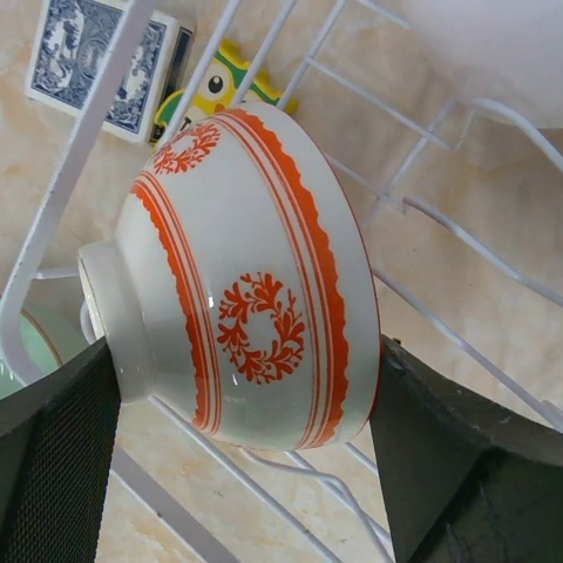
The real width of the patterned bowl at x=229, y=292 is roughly 67 mm.
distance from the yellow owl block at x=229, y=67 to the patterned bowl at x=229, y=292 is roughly 158 mm
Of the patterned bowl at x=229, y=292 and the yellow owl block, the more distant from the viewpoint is the yellow owl block.
